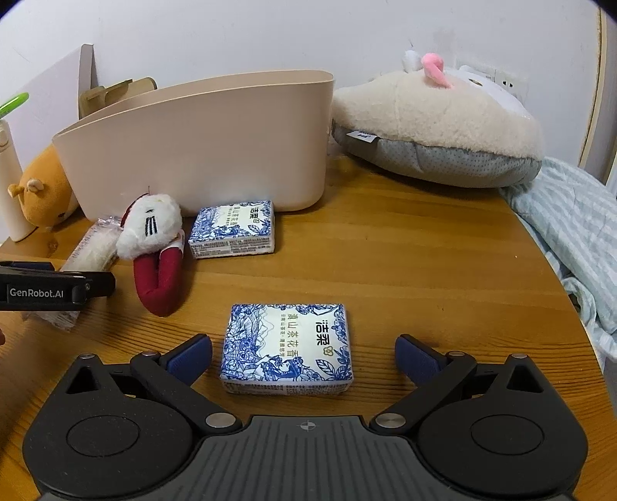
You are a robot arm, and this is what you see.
[request] How wide is the tissue pack, so I know how far to open the claw?
A) 6 cm
B) 3 cm
[reply] A
[request] Checking: how far is the tissue pack from my camera right now?
A) 9 cm
B) 20 cm
C) 13 cm
[reply] C
[request] What's the depth of the table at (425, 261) in this frame?
A) 39 cm
B) 21 cm
C) 71 cm
[reply] B
